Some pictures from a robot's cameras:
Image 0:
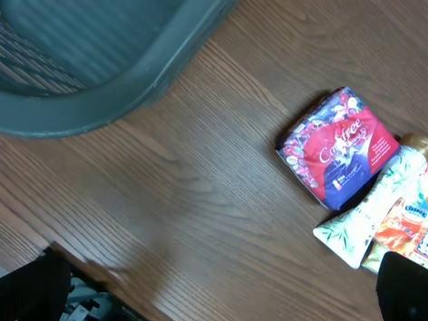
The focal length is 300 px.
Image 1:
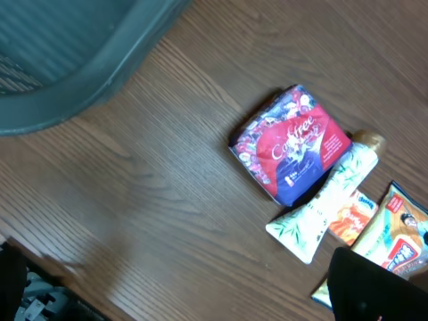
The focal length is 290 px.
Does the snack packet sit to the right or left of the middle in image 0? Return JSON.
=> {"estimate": "right"}
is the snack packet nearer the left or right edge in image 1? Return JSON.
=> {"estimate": "right"}
